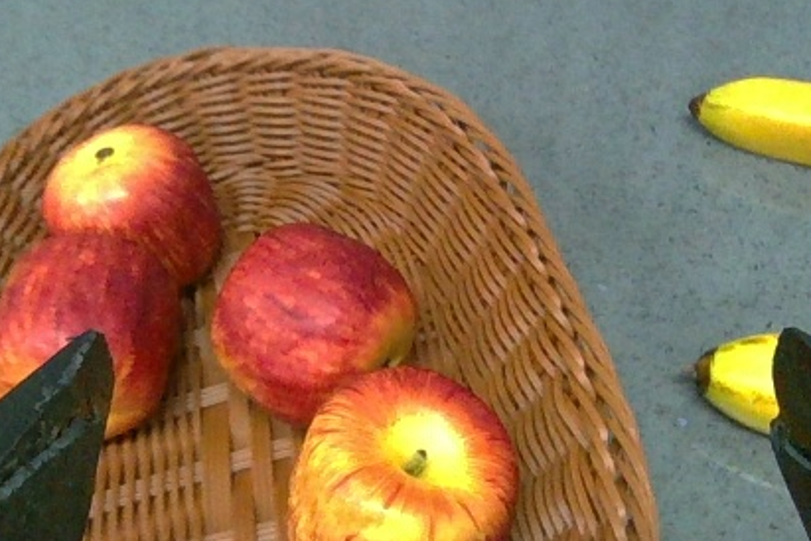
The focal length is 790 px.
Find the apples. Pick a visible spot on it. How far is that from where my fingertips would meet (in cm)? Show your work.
Where the fingertips would meet: pixel (425, 344), depth ≈ 10.2 cm
Apples: pixel (401, 492), depth ≈ 21.3 cm
Forward = object depth - fingertip depth = 21.3 - 10.2 = 11.1 cm
Right of the fingertips ≈ 0.3 cm
Down from the fingertips ≈ 6.4 cm
Total distance = √(forward² + right² + down²) = √(11.1² + 0.3² + 6.4²) = 12.8 cm
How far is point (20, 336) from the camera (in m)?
0.260
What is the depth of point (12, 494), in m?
0.075
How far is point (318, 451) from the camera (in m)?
0.223
